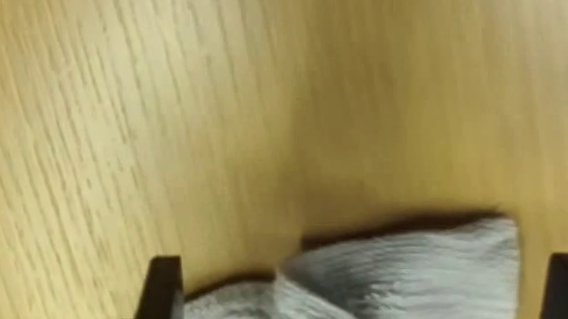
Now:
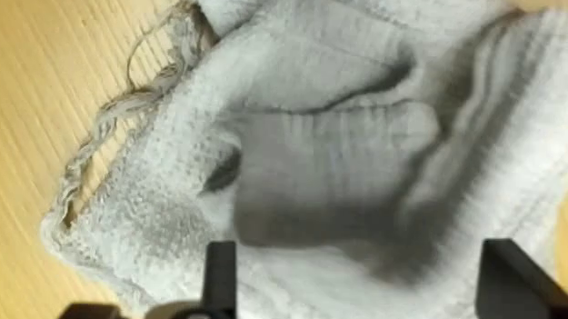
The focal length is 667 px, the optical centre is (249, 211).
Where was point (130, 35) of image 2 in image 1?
out of view
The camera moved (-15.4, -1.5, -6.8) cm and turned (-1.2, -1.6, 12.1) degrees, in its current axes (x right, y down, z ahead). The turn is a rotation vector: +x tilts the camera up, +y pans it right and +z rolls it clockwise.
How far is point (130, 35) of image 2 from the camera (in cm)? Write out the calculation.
Match in image 1: out of view, so can't triangulate
Depth by eye ≈ 27.7 cm
